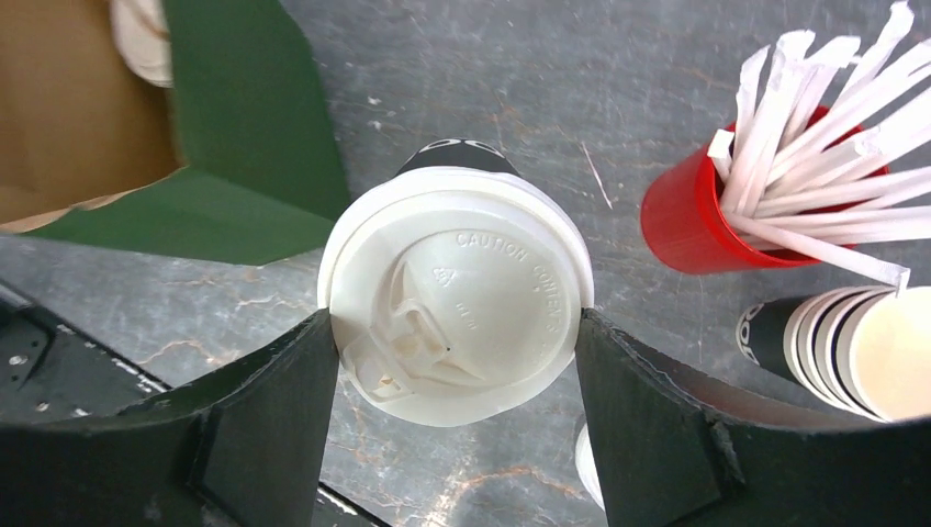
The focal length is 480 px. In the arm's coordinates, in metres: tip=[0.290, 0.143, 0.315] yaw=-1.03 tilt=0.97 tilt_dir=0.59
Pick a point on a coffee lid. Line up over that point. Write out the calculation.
Coffee lid: pixel (453, 290)
Where the gripper would land: (458, 318)
Error right in the picture ≈ 0.000 m
Error up in the picture ≈ 0.008 m
Picture right, in the arm's axes = (cos(yaw), sin(yaw)) = (cos(-1.03), sin(-1.03)) = (0.515, -0.857)
Picture up, in the arm's axes = (-sin(yaw), cos(yaw)) = (0.857, 0.515)
Move = error right * picture right + error up * picture up = 0.000 * (0.515, -0.857) + 0.008 * (0.857, 0.515) = (0.007, 0.004) m
Target = tip + move = (0.290, 0.143) + (0.007, 0.004) = (0.297, 0.147) m
Length of the move = sqrt(0.007^2 + 0.004^2) = 0.008 m
Lined up already (within 0.02 m)? 0.008 < 0.02, so yes
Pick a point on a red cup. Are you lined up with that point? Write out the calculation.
Red cup: pixel (693, 240)
Where the gripper would land: (458, 318)
Error right in the picture ≈ 0.159 m
Error up in the picture ≈ 0.051 m
Picture right, in the arm's axes = (cos(yaw), sin(yaw)) = (cos(-1.03), sin(-1.03)) = (0.515, -0.857)
Picture up, in the arm's axes = (-sin(yaw), cos(yaw)) = (0.857, 0.515)
Move = error right * picture right + error up * picture up = 0.159 * (0.515, -0.857) + 0.051 * (0.857, 0.515) = (0.126, -0.110) m
Target = tip + move = (0.290, 0.143) + (0.126, -0.110) = (0.416, 0.033) m
Length of the move = sqrt(0.126^2 + (-0.110)^2) = 0.167 m
Lined up (within 0.02 m)? 0.167 >= 0.02, so no
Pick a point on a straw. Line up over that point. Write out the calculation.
Straw: pixel (851, 260)
Where the gripper would land: (458, 318)
Error right in the picture ≈ 0.213 m
Error up in the picture ≈ 0.028 m
Picture right, in the arm's axes = (cos(yaw), sin(yaw)) = (cos(-1.03), sin(-1.03)) = (0.515, -0.857)
Picture up, in the arm's axes = (-sin(yaw), cos(yaw)) = (0.857, 0.515)
Move = error right * picture right + error up * picture up = 0.213 * (0.515, -0.857) + 0.028 * (0.857, 0.515) = (0.134, -0.168) m
Target = tip + move = (0.290, 0.143) + (0.134, -0.168) = (0.424, -0.025) m
Length of the move = sqrt(0.134^2 + (-0.168)^2) = 0.215 m
Lined up already (within 0.02 m)? 0.215 >= 0.02, so no
